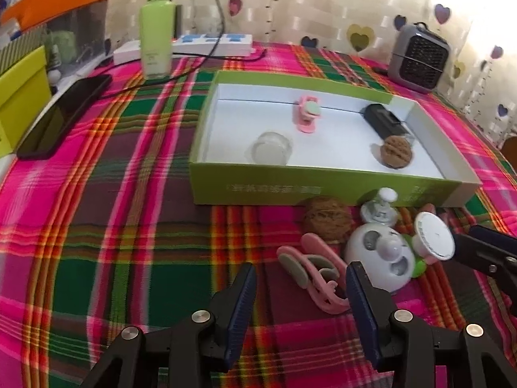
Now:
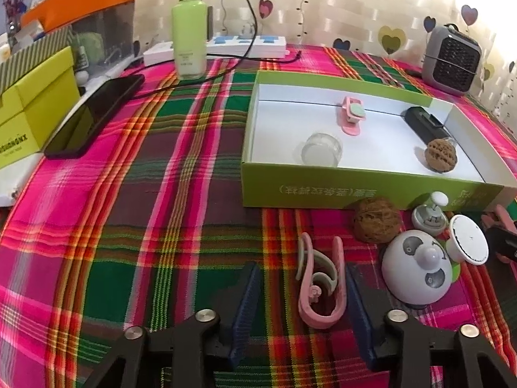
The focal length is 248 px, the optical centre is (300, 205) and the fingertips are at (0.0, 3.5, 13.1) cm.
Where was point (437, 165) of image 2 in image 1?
[391, 161]
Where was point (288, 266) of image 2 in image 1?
[234, 261]
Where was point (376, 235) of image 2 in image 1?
[327, 234]
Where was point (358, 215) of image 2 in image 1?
[310, 212]
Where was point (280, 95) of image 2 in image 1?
[238, 94]
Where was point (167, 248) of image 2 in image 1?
[125, 245]
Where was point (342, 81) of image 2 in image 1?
[302, 80]
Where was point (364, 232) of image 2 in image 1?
[315, 230]
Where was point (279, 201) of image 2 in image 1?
[228, 199]
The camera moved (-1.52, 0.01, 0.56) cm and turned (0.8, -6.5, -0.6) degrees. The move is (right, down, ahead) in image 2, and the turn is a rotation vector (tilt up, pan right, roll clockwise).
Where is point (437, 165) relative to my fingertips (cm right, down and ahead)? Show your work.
In image 1: (391, 161)
Lens distortion: too large to triangulate
Depth ≈ 19.5 cm
Right of the camera ≈ 12.2 cm
Down from the camera ≈ -3.5 cm
From the fingertips = (right, down, depth) - fingertips = (12.2, -3.5, 19.5) - (0.0, 3.5, 13.1) = (12.2, -7.0, 6.4) cm
Between the fingers? no
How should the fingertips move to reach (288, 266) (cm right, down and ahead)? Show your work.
In image 1: (234, 261)
Lens distortion: too large to triangulate
Depth ≈ 13.1 cm
Right of the camera = (x - centre x) * depth / focal length = (288 - 300) * 13.1 / 248 = -0.6 cm
Down from the camera = (y - centre y) * depth / focal length = (266 - 205) * 13.1 / 248 = 3.2 cm
From the fingertips = (right, down, depth) - fingertips = (-0.6, 3.2, 13.1) - (0.0, 3.5, 13.1) = (-0.6, -0.3, 0.0) cm
Between the fingers? yes
